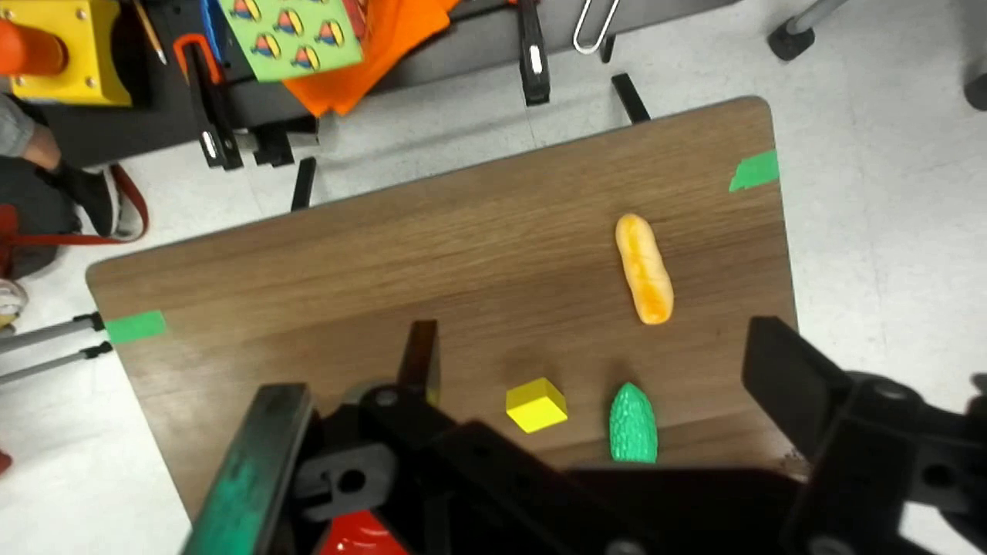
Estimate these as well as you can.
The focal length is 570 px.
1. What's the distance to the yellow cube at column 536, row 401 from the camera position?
The yellow cube at column 536, row 401 sits about 497 mm away.
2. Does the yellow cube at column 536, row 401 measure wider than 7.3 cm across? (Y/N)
N
